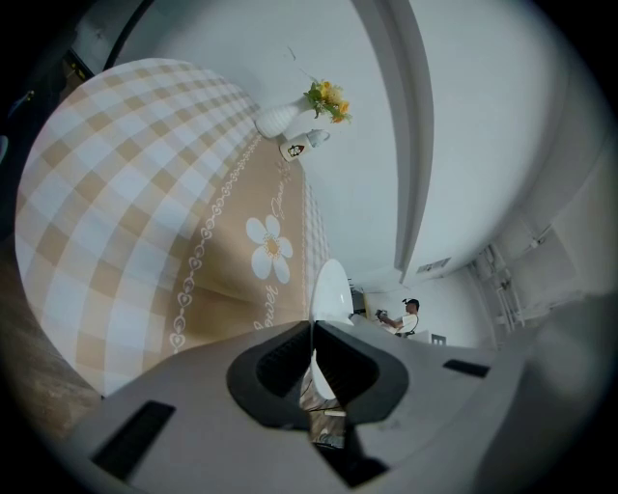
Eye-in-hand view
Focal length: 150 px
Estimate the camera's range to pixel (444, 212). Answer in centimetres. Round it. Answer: Approximately 97 cm
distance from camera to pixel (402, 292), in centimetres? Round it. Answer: Approximately 266 cm
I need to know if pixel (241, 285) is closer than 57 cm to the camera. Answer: Yes
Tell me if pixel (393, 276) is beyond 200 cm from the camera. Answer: Yes
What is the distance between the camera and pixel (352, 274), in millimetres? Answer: Approximately 2385 mm
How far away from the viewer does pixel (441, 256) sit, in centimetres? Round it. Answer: Approximately 169 cm
